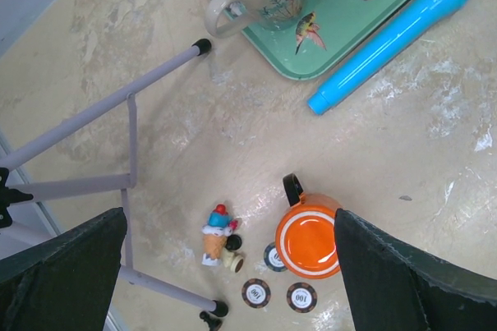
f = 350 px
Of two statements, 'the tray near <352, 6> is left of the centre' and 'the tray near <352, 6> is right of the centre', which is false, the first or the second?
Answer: the first
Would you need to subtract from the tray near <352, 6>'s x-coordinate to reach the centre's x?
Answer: yes
